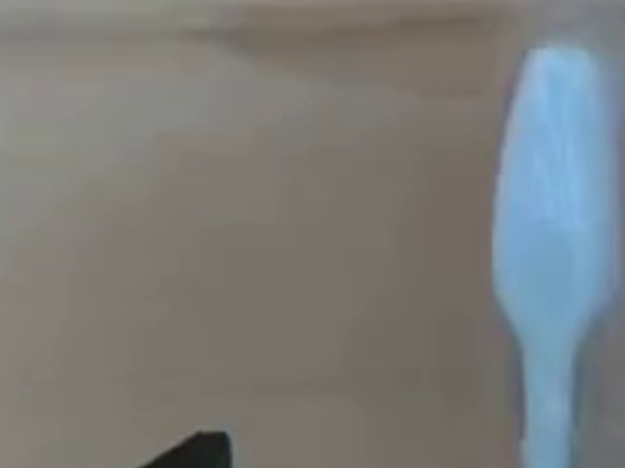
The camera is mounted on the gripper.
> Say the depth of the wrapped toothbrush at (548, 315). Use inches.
4.6
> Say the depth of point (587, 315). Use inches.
4.6
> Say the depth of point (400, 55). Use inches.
4.4
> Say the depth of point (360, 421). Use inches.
4.8
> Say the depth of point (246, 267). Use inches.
4.6
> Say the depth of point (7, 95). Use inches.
4.5
